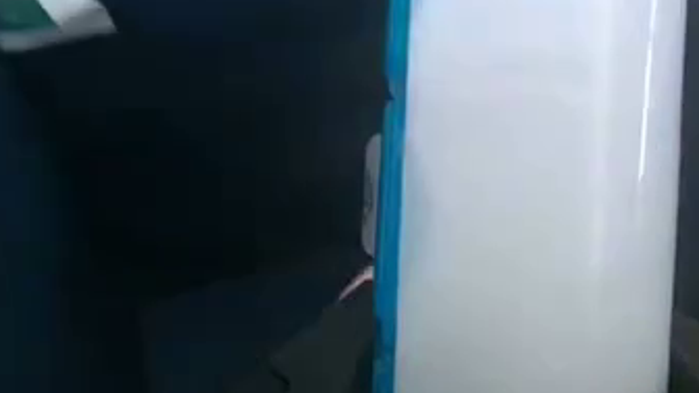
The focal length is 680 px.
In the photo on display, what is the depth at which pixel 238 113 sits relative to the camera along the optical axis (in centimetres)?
35.1

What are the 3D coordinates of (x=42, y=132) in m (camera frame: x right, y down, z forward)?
(-0.135, -0.029, 0.314)

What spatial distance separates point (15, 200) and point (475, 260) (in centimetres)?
23.8

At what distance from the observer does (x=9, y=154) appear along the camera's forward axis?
0.890 ft

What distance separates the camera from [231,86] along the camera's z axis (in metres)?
0.341

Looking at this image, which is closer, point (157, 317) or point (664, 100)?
point (664, 100)

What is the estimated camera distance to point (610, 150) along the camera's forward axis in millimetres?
72

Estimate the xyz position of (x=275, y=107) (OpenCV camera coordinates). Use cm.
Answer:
(-3.7, -4.7, 35.6)

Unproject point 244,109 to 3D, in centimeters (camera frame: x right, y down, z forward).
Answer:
(-5.2, -4.5, 35.1)

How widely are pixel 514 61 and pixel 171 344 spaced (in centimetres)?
35.4

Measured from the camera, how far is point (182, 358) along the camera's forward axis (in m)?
0.388

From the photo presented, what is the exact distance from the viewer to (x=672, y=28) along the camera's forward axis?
7.4 cm

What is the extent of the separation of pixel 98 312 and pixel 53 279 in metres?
0.051

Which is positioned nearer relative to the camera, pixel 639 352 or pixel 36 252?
pixel 639 352

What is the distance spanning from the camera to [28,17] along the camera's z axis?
0.286 m

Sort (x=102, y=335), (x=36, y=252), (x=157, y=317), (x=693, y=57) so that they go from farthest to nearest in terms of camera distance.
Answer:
(x=157, y=317) → (x=102, y=335) → (x=36, y=252) → (x=693, y=57)

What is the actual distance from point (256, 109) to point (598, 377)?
11.75 inches

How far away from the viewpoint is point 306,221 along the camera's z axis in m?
0.412

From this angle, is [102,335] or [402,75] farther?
[102,335]

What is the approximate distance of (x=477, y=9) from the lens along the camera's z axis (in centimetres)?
7.6

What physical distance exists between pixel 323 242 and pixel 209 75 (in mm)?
138

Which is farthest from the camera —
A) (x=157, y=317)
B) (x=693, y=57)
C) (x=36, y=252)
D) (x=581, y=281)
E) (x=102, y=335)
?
(x=157, y=317)
